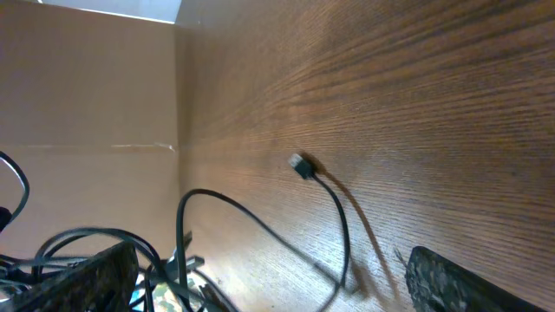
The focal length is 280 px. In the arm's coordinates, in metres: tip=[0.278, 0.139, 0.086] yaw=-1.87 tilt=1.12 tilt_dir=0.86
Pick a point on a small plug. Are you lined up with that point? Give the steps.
Small plug: pixel (301, 165)
Spot straight below the gripper: (451, 219)
Gap right in the image: about -0.135 m
Gap up in the image: about 0.016 m
Image right, in the arm's axes = (cos(yaw), sin(yaw)) = (cos(-1.87), sin(-1.87)) = (-0.295, -0.956)
Image up, in the arm's axes = (-sin(yaw), cos(yaw)) = (0.956, -0.295)
Move = gap right * image right + gap up * image up = -0.135 * (-0.295, -0.956) + 0.016 * (0.956, -0.295) = (0.055, 0.124) m
Target = tip + move = (0.278, 0.139) + (0.055, 0.124) = (0.333, 0.263) m
Distance to move = sqrt(0.055^2 + 0.124^2) = 0.136 m
Lined up (within 0.02 m)? 0.136 >= 0.02, so no
